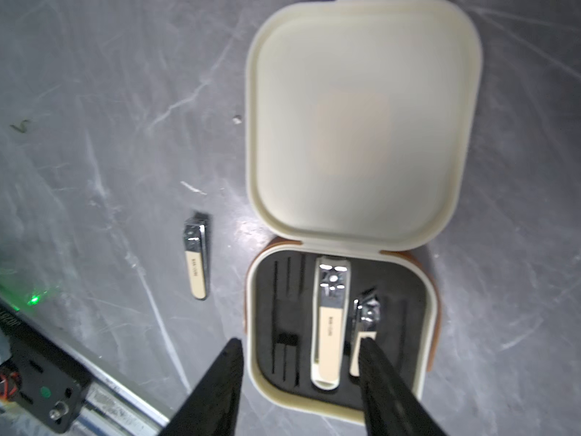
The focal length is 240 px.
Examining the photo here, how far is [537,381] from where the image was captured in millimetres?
150

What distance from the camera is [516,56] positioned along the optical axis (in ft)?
0.383

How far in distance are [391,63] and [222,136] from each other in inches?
3.96

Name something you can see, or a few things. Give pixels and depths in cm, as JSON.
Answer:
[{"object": "cream case", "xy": [360, 132], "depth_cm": 13.5}, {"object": "small clipper", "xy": [366, 317], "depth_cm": 14.4}]

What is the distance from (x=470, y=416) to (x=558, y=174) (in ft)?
0.484

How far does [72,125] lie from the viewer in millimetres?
165

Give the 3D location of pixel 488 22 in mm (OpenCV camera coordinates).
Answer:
(93, -86, 116)

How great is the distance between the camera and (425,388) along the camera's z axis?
6.47 inches

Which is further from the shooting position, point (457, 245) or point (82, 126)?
point (82, 126)

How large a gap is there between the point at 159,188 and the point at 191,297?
0.077m

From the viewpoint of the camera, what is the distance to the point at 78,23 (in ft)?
0.489

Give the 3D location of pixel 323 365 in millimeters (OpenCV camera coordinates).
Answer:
(21, 87, 156)

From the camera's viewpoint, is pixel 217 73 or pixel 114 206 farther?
pixel 114 206

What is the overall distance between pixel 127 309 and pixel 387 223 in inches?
7.98

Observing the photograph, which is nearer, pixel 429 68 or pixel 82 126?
pixel 429 68

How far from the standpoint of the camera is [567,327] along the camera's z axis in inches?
5.53

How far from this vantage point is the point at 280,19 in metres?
0.129

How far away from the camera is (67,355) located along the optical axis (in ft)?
0.704
